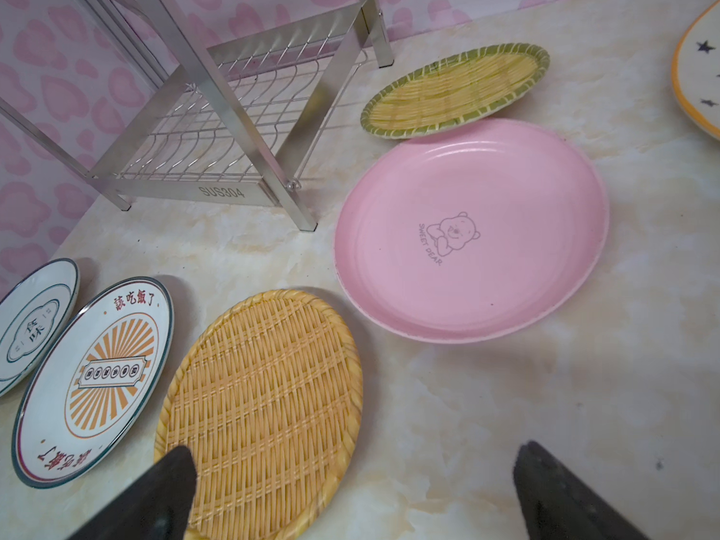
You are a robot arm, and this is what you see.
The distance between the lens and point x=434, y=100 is 13.9 inches.
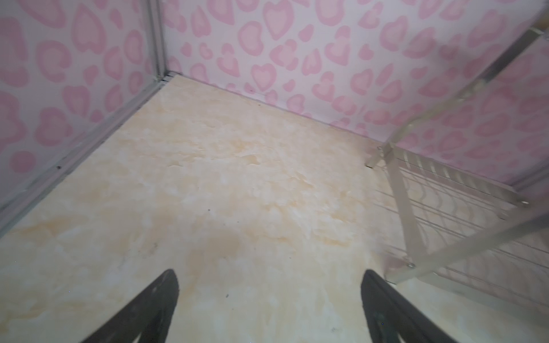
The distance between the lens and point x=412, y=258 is 11.6 inches.
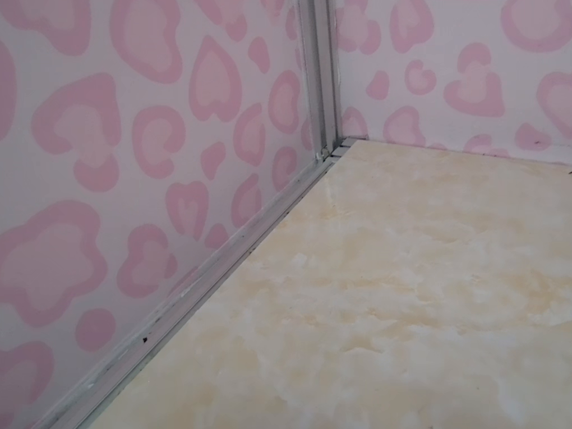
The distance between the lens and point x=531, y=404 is 7.6 inches.
